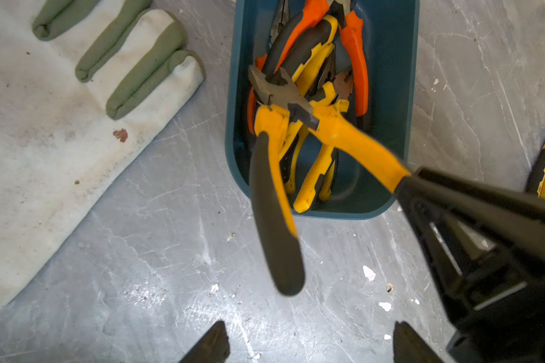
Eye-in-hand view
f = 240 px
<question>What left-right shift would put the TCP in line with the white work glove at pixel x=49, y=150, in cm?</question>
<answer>left 19.9 cm</answer>
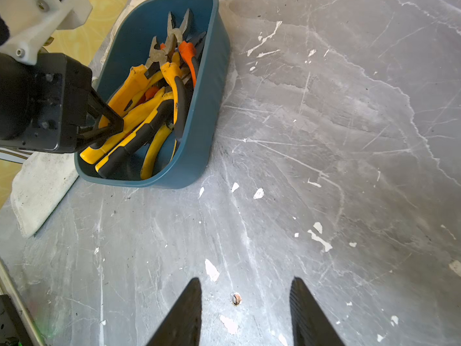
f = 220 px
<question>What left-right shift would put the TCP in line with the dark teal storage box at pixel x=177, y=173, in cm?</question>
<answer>left 6.5 cm</answer>
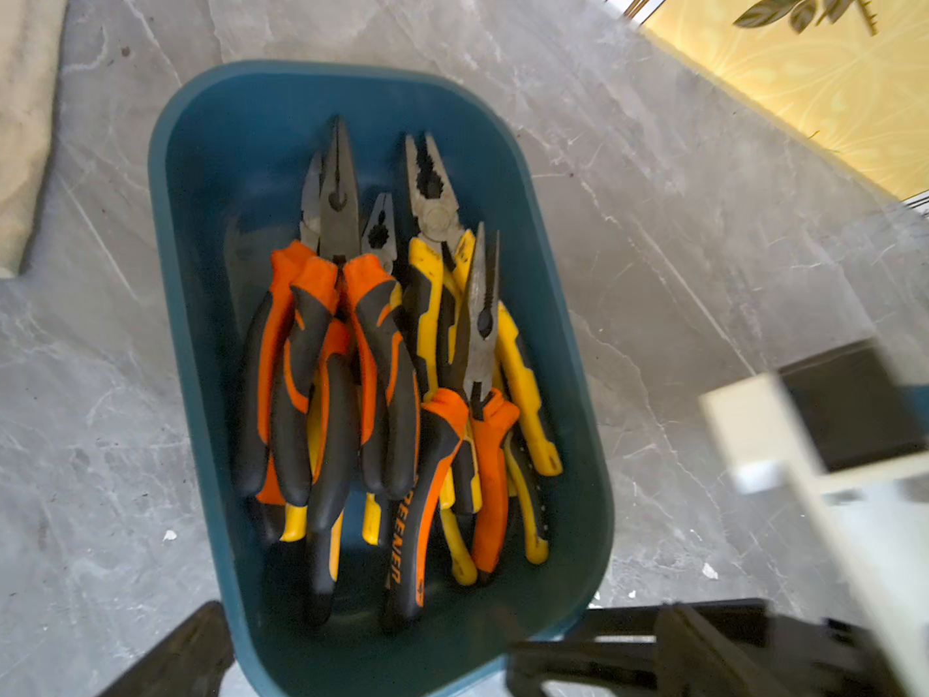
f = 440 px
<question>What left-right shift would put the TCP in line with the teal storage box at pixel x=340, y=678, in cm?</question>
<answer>left 3.7 cm</answer>
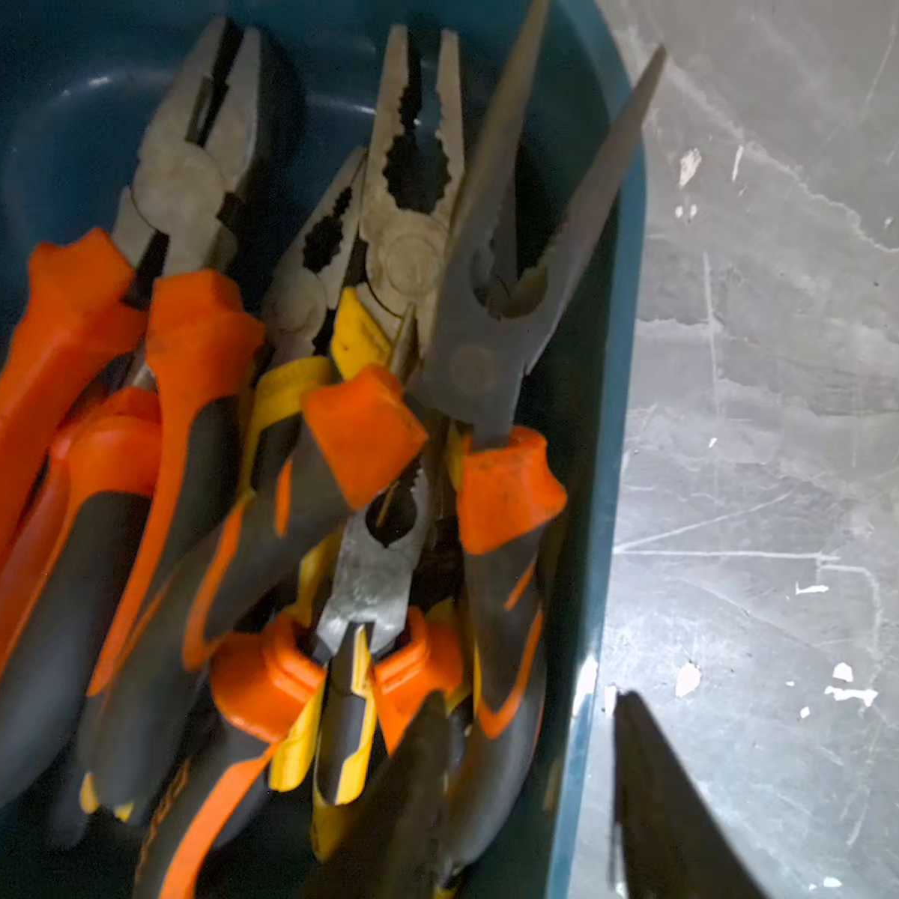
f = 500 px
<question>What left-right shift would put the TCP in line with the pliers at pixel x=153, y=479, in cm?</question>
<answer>left 8.5 cm</answer>
